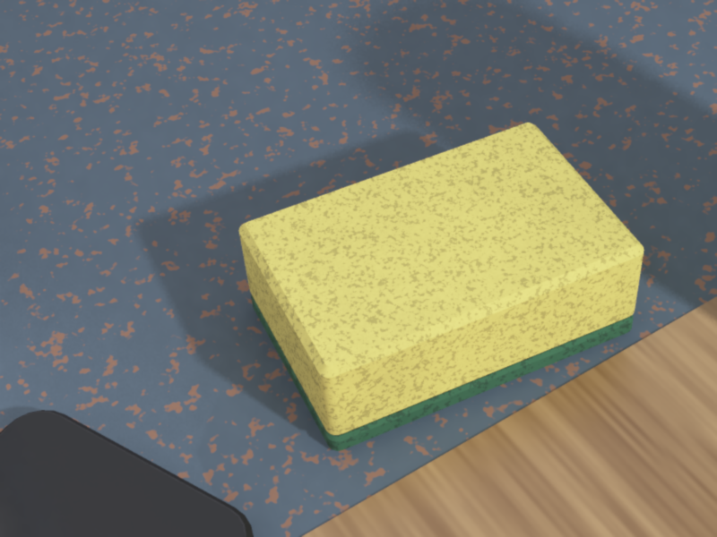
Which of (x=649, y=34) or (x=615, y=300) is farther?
(x=649, y=34)

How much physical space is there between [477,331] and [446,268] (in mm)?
19

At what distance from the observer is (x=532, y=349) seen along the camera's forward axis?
33.0 cm

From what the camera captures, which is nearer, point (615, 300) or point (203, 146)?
point (615, 300)

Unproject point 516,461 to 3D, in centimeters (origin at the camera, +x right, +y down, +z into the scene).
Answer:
(4.0, 4.9, 31.9)

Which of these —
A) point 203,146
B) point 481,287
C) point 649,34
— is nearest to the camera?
point 481,287

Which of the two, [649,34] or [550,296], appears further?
[649,34]

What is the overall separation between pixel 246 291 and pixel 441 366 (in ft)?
0.24

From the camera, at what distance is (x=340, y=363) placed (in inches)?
11.88

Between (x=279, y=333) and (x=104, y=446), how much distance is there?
54 millimetres

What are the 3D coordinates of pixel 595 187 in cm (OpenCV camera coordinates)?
(7.3, -2.5, 38.7)

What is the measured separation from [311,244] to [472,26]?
152 mm

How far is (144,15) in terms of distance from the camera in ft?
1.52

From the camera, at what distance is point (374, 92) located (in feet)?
1.39

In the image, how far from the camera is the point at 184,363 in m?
0.35

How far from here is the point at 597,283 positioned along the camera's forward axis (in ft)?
1.06

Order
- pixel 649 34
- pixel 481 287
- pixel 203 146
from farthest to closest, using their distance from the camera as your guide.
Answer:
pixel 649 34, pixel 203 146, pixel 481 287

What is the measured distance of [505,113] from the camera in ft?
1.36

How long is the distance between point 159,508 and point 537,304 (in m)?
0.11

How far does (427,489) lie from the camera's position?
31.4 cm

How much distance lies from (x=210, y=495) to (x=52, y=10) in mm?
236

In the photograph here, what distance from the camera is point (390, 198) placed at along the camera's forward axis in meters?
0.34

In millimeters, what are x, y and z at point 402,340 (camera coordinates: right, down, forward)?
(11, 18, 306)
